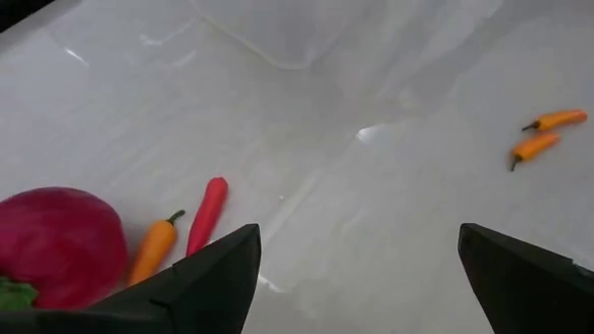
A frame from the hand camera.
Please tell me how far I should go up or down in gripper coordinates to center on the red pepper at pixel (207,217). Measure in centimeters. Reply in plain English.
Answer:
Move 3.6 cm down.
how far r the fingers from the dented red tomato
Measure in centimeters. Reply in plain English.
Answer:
Close to 13.8 cm.
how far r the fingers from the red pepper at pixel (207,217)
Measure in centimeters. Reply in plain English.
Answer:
Close to 13.7 cm.
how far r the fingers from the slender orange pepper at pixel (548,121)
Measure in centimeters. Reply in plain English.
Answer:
Close to 25.9 cm.
